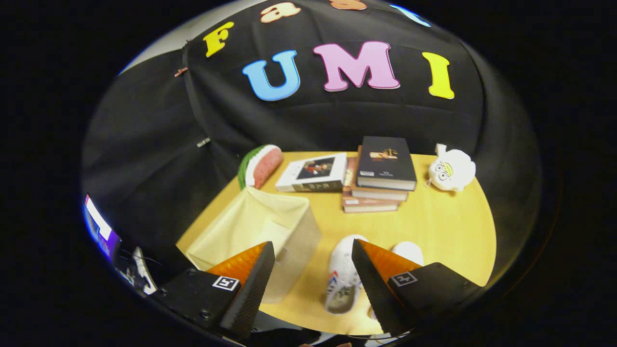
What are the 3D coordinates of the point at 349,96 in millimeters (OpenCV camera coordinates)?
(181, -472, 663)

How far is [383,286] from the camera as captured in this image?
6.7cm

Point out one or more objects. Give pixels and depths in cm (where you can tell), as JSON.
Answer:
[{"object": "wooden table", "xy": [443, 221], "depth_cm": 32.4}, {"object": "watermelon-slice cushion", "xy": [260, 166], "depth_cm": 64.6}, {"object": "pale cream storage box", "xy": [260, 227], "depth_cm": 43.0}, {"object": "screen", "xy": [98, 227]}, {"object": "white book", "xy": [314, 173], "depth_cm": 56.4}, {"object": "white plush toy", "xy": [450, 169]}]

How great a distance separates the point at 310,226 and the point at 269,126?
0.795 meters

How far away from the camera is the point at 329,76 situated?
614 millimetres

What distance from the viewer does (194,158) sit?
91.1 centimetres

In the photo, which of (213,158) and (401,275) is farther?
(213,158)

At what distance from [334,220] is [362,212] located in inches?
3.49

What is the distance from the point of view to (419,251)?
263mm

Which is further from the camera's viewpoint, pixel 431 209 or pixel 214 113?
pixel 214 113

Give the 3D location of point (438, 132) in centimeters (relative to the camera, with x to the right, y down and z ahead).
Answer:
(68.0, -29.1, 61.6)

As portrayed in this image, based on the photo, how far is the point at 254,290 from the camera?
0.233 feet

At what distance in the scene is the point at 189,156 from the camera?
87.8 cm

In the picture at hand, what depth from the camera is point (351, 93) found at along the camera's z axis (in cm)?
65.1

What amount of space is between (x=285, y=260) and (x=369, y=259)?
0.657 feet

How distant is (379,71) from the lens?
1.705 feet

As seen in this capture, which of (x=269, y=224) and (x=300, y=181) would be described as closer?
(x=269, y=224)

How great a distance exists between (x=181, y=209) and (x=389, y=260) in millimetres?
1227
